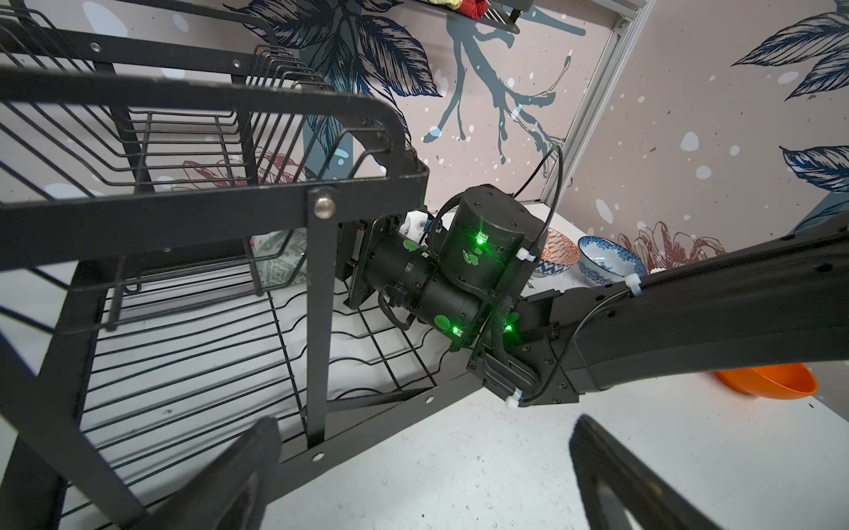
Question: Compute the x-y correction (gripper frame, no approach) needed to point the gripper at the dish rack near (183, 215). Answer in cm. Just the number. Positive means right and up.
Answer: -7.0, 5.9

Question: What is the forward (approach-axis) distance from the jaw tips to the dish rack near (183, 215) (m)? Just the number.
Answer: 0.024

